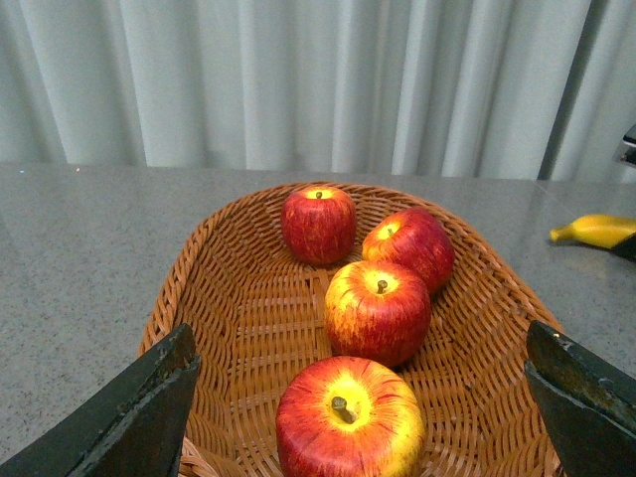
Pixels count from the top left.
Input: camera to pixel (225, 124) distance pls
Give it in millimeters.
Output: 659 millimetres
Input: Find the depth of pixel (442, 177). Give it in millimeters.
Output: 656 millimetres
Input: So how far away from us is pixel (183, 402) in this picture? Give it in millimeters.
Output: 89 millimetres
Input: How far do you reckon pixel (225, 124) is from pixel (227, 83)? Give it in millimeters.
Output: 66 millimetres
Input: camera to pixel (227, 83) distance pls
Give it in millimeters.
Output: 620 millimetres
